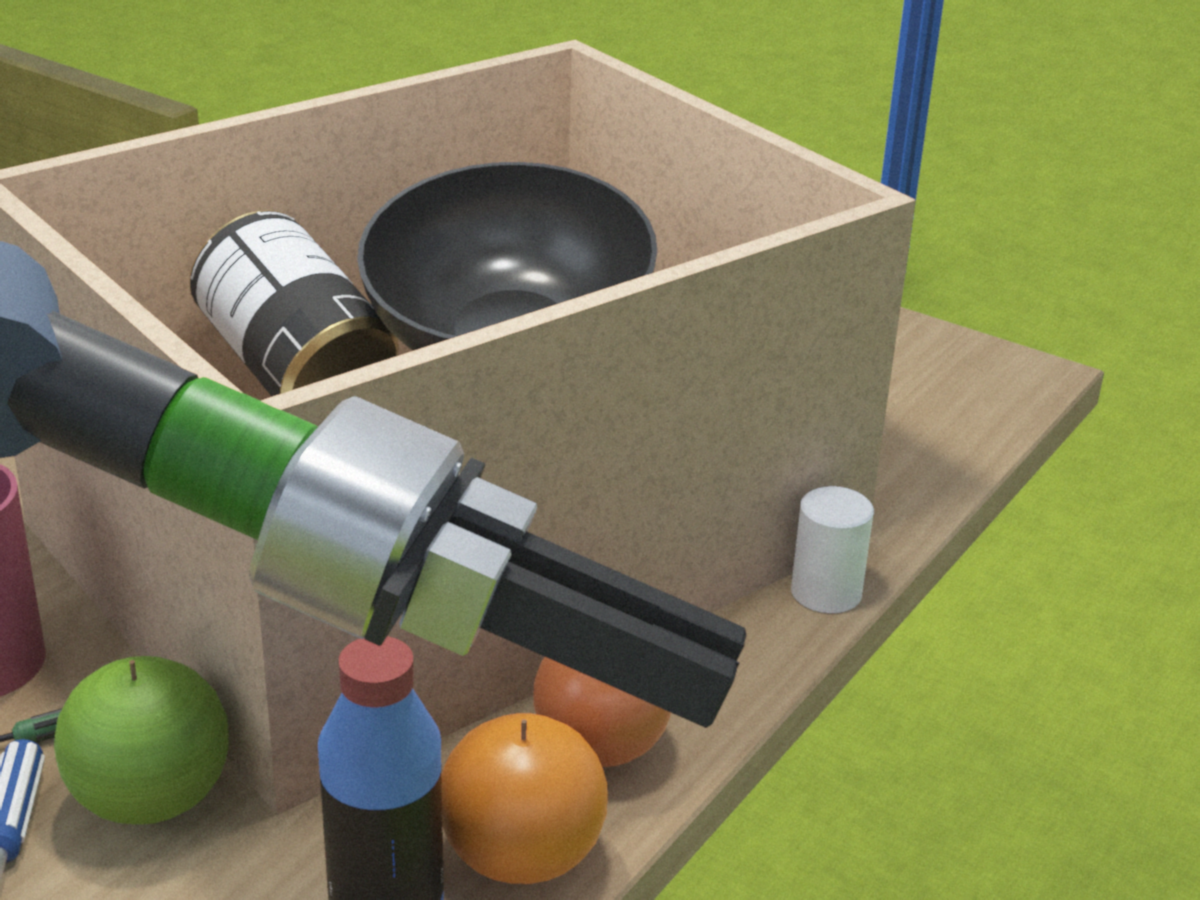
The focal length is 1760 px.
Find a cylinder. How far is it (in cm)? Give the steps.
Position in the image: (831, 549)
Endpoints: (824, 612), (839, 487)
Span in the image = sqrt((839 - 824)^2 + (612 - 487)^2) = 126 px
Actual span ≈ 7.1 cm
Depth = focal length * actual span / span in the image = 1760 * 7.1 / 126 = 99.2 cm
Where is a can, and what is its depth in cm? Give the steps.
Position in the image: (285, 304)
Endpoints: (235, 352), (338, 268)
Span in the image = sqrt((338 - 235)^2 + (352 - 268)^2) = 133 px
Actual span ≈ 7.2 cm
Depth = focal length * actual span / span in the image = 1760 * 7.2 / 133 = 95.3 cm
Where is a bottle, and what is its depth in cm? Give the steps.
Position in the image: (381, 781)
Endpoints: (319, 770), (441, 768)
Span in the image = sqrt((441 - 319)^2 + (770 - 768)^2) = 122 px
Actual span ≈ 5.0 cm
Depth = focal length * actual span / span in the image = 1760 * 5.0 / 122 = 72.1 cm
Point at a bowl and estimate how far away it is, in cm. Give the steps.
Position in the image: (497, 247)
Endpoints: (363, 282), (628, 196)
Span in the image = sqrt((628 - 363)^2 + (282 - 196)^2) = 279 px
Actual span ≈ 15.6 cm
Depth = focal length * actual span / span in the image = 1760 * 15.6 / 279 = 98.4 cm
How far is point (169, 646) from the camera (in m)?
0.896
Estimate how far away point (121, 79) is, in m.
3.716
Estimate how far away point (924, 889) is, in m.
1.833
